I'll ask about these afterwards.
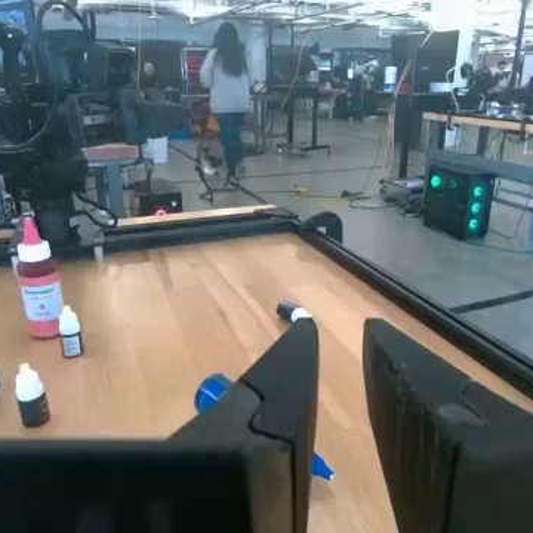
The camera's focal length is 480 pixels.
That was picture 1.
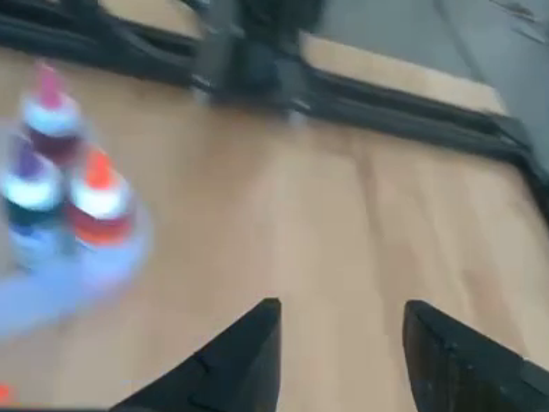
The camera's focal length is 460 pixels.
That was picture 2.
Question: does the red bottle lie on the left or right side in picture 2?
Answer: left

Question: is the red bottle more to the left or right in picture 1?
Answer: left

